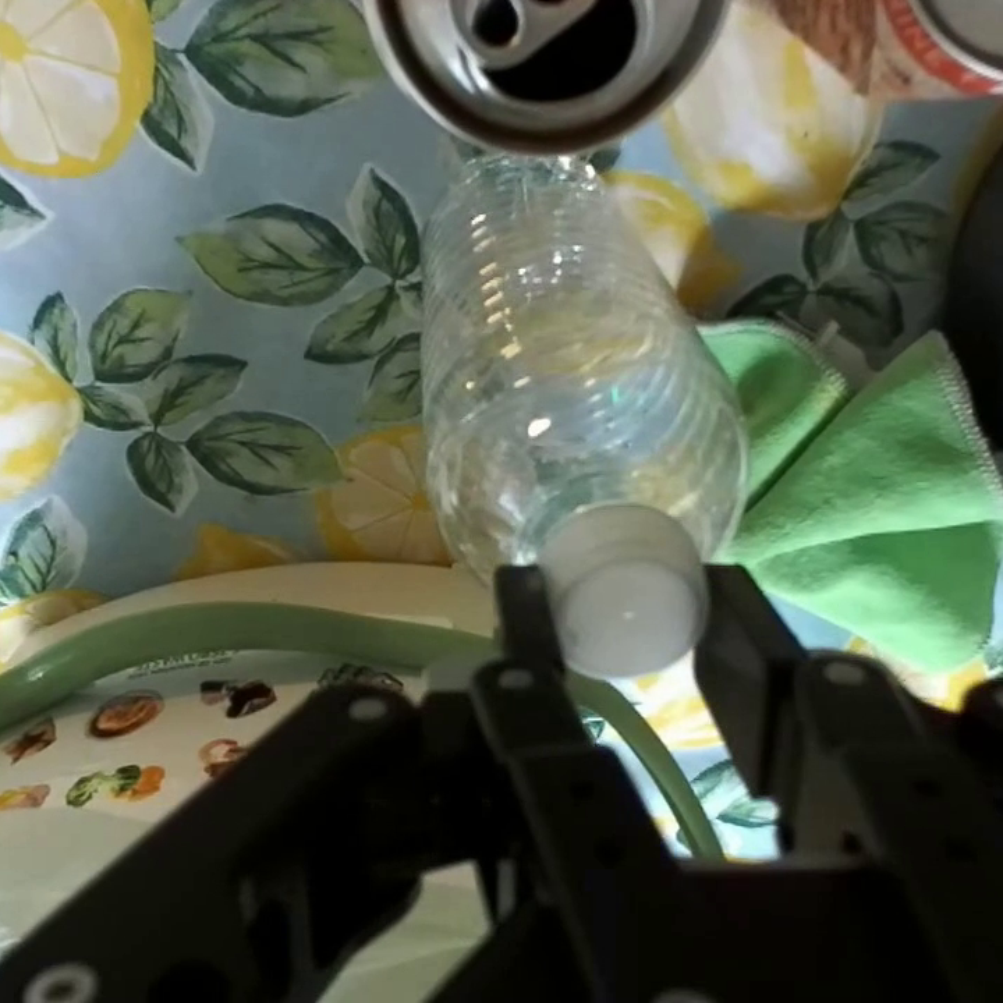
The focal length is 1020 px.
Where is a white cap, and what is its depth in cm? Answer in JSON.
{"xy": [631, 612], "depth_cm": 16.0}
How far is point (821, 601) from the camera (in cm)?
38.1
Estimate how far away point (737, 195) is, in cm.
31.9
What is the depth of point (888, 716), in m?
0.117
